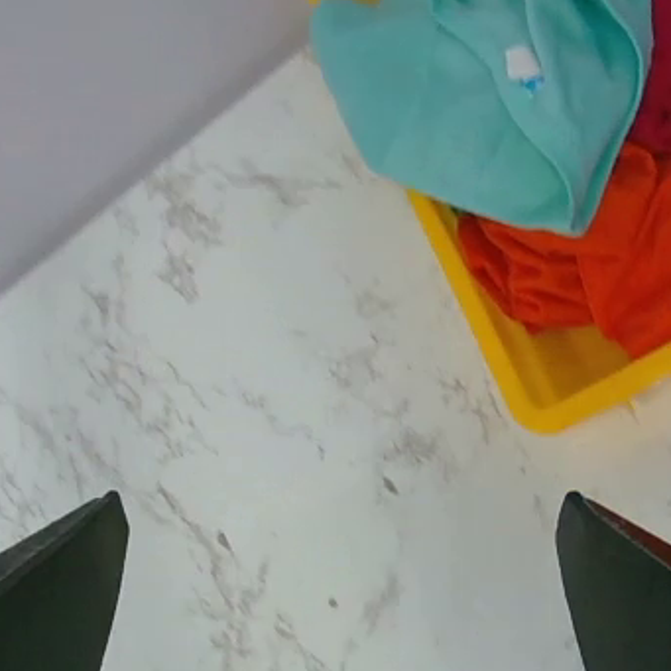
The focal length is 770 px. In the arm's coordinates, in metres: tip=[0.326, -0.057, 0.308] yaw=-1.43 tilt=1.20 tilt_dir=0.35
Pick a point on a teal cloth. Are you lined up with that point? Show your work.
Teal cloth: at (520, 152)
Going straight down, the gripper lands at: (612, 590)
Offset right in the image ~ -0.005 m
Offset up in the image ~ 0.204 m
Image right, in the arm's axes = (cos(yaw), sin(yaw)) = (cos(-1.43), sin(-1.43)) = (0.140, -0.990)
Image up, in the arm's axes = (-sin(yaw), cos(yaw)) = (0.990, 0.140)
Move = offset right * image right + offset up * image up = -0.005 * (0.140, -0.990) + 0.204 * (0.990, 0.140) = (0.201, 0.034) m
New position = tip + move = (0.326, -0.057) + (0.201, 0.034) = (0.527, -0.023) m
Length of the move = sqrt(0.201**2 + 0.034**2) = 0.204 m
Lined up (within 0.02 m)? 0.204 >= 0.02, so no
